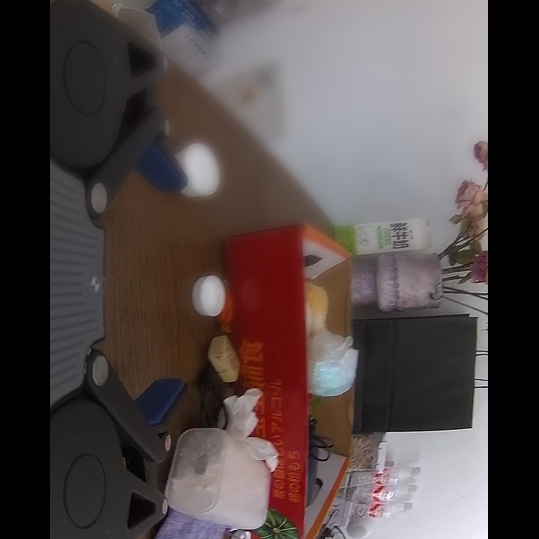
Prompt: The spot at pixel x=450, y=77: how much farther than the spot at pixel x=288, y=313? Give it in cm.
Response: 46.7 cm

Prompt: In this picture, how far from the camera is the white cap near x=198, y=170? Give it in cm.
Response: 20.3 cm

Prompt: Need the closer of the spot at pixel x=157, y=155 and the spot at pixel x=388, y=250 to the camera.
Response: The spot at pixel x=157, y=155

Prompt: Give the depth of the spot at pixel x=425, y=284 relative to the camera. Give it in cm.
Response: 55.9 cm

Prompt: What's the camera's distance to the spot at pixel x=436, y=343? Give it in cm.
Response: 54.5 cm

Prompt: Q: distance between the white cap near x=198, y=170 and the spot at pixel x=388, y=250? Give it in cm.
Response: 53.9 cm

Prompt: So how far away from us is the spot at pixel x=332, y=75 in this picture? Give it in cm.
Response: 87.1 cm

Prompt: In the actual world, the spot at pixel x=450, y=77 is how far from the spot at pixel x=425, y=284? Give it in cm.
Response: 73.7 cm

